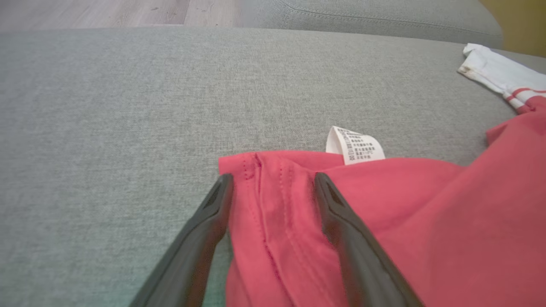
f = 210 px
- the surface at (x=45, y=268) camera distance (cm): 8.0
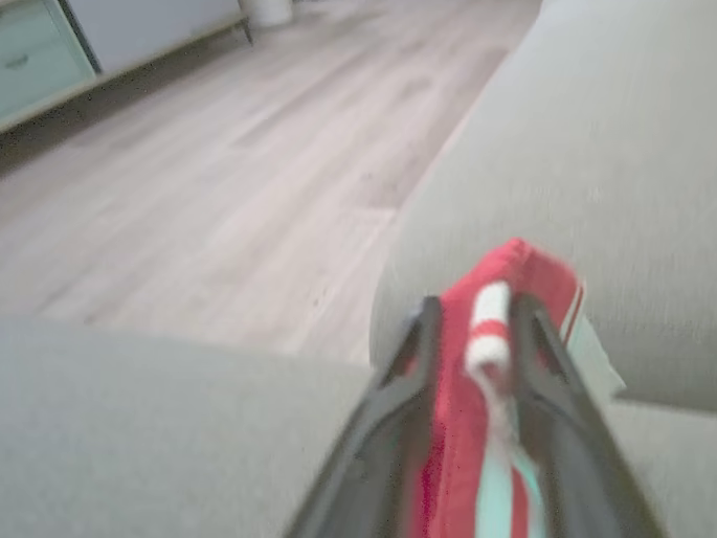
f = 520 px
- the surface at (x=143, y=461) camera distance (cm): 31.3
